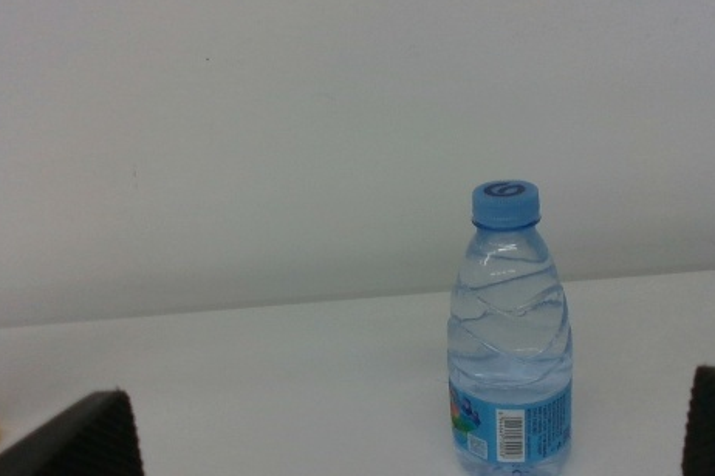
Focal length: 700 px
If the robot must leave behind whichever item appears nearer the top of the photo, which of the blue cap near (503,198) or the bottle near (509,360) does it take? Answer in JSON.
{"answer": "the bottle"}
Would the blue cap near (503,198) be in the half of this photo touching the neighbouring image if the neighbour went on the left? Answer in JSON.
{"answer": "no"}
